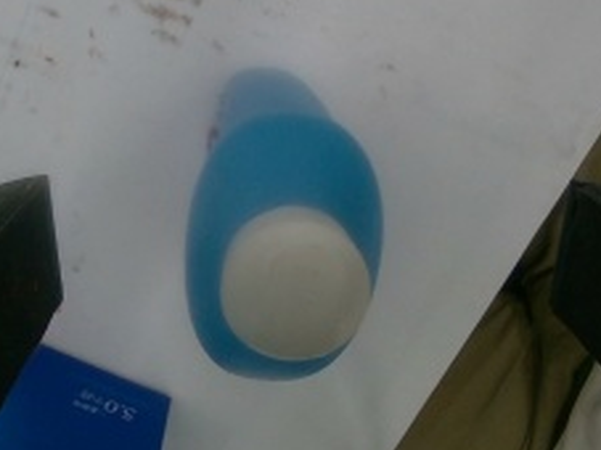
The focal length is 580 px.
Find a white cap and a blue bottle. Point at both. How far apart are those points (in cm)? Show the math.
White cap: pixel (295, 295), depth: about 11.6 cm
Blue bottle: pixel (287, 213), depth: about 12.8 cm
Difference across the image: about 1.6 cm
Depth difference = 12.8 - 11.6 = 1.2 cm
Straight-line distance = sqrt(difference across the image^2 + depth difference^2) = sqrt(1.6^2 + 1.2^2) = 2.0 cm
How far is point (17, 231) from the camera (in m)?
0.084
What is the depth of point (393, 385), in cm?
34.2
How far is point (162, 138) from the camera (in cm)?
30.5
